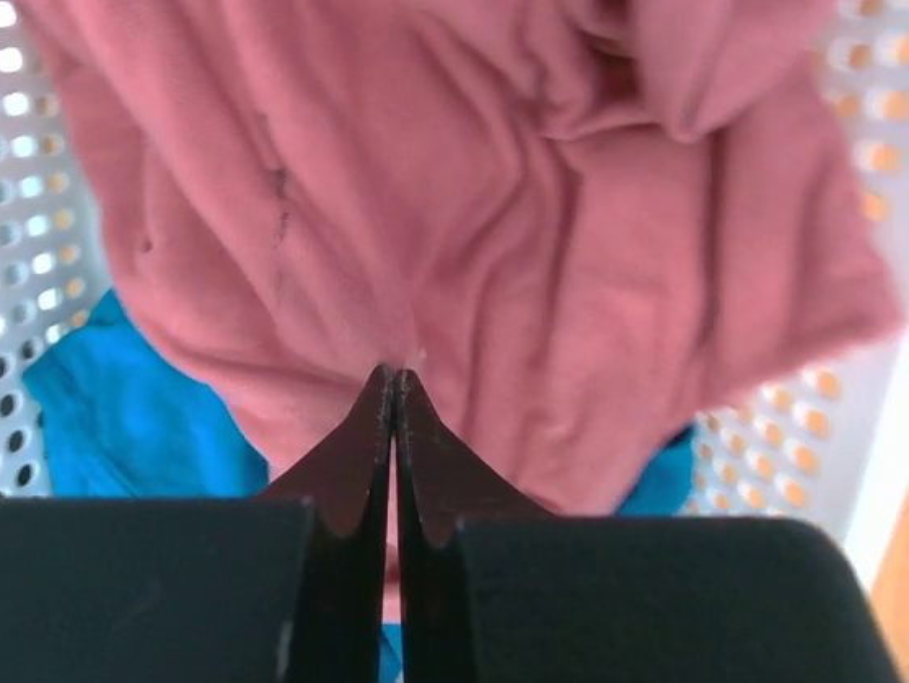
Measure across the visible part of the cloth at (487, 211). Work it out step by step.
Actual size ≈ 19.3 cm
Opposite edges: (103, 211), (857, 211)
Size in pixels = 857 − 103 = 754 px
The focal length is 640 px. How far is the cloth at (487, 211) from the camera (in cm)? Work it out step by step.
Depth = focal length × actual size ÷ size in pixels = 640 × 19.3 ÷ 754 = 16.4 cm
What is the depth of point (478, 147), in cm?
17.5
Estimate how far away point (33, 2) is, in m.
0.153
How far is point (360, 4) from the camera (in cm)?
15.5
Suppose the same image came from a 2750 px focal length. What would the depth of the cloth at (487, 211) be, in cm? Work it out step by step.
Depth = focal length × actual size ÷ size in pixels = 2750 × 19.3 ÷ 754 = 70.4 cm
